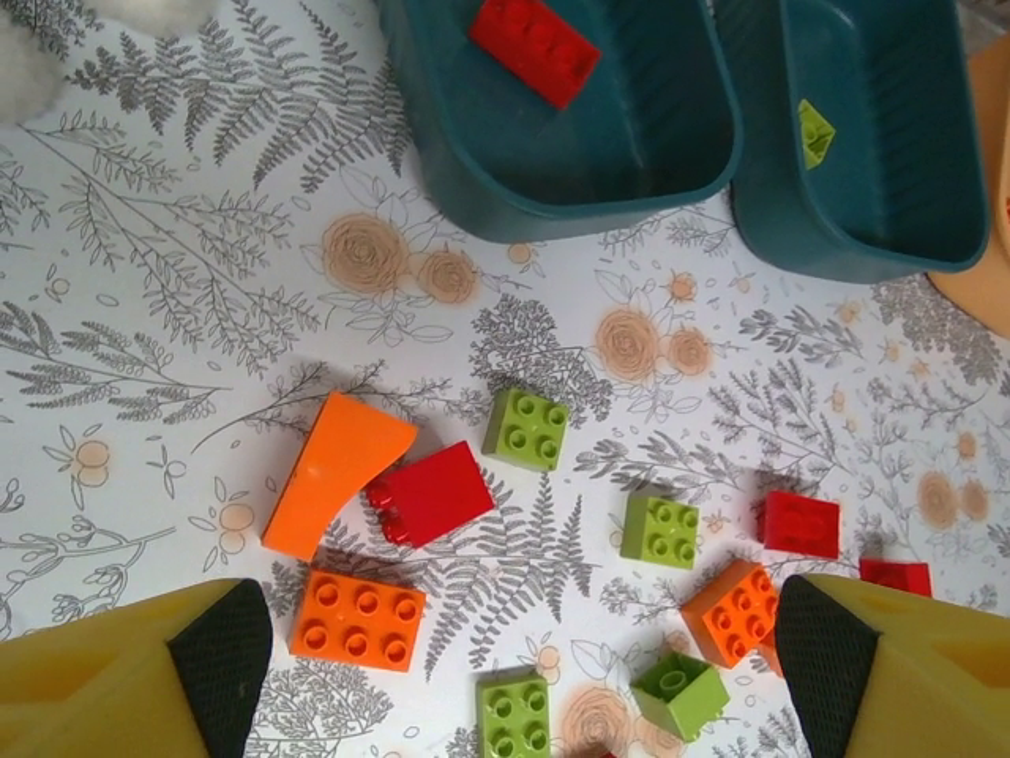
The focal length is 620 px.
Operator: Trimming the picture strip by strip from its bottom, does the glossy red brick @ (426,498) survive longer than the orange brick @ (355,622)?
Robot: yes
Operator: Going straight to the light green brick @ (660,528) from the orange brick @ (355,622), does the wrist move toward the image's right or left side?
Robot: right
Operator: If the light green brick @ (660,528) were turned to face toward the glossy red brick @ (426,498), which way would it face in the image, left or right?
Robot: left
